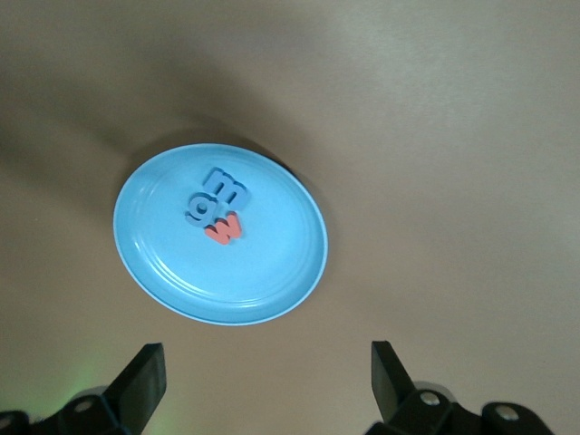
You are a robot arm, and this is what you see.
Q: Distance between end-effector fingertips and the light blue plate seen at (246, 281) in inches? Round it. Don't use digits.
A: Eight inches.
